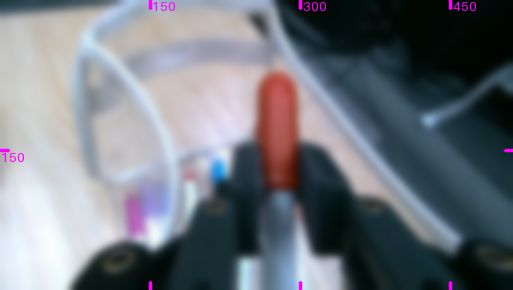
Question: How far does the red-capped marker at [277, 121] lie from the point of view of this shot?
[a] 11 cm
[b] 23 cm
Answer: [a]

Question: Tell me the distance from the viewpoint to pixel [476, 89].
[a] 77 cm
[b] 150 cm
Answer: [b]

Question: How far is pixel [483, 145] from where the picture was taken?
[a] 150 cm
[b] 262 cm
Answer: [a]

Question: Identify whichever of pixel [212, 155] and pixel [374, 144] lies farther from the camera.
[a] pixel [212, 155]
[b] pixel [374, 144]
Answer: [b]

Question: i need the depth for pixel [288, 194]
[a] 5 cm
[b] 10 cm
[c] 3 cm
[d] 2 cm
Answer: [b]

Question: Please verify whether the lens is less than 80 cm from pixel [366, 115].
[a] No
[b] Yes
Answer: [a]

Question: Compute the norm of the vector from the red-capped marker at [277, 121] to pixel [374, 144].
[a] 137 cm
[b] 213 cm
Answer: [a]

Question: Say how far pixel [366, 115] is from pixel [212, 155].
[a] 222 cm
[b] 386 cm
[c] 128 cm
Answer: [c]

